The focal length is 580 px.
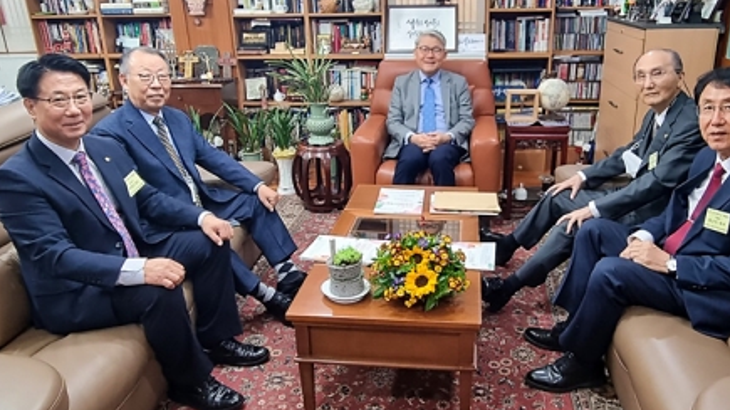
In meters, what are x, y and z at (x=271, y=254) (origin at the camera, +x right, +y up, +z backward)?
(-0.42, -0.22, -2.66)

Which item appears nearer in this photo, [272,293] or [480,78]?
[272,293]

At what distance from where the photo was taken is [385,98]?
12.3ft

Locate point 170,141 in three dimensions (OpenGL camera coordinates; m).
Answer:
(-0.84, 0.27, -2.56)

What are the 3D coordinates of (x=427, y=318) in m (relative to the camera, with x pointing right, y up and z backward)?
(0.19, -0.34, -1.75)

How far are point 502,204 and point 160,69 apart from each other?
2058 mm

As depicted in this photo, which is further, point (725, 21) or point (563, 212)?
point (725, 21)

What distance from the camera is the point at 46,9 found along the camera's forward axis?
4854 millimetres

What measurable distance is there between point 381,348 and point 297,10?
11.0 feet

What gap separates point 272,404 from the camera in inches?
82.7

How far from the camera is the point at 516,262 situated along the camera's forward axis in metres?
2.96

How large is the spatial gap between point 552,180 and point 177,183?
2081 mm

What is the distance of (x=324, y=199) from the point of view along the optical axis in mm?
3718

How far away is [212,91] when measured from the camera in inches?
172

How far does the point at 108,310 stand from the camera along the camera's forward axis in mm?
1865

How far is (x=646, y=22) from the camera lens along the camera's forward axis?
3.20m

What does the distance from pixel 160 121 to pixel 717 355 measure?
7.29 ft

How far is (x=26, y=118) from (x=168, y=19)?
8.40ft

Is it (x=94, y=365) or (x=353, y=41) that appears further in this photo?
(x=353, y=41)

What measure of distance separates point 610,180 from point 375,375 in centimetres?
141

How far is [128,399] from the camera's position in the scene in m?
1.82

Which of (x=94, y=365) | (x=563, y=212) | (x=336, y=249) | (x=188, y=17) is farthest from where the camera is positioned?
(x=188, y=17)

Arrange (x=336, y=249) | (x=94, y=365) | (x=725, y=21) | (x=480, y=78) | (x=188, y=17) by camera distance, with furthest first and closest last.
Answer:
(x=188, y=17), (x=480, y=78), (x=725, y=21), (x=336, y=249), (x=94, y=365)
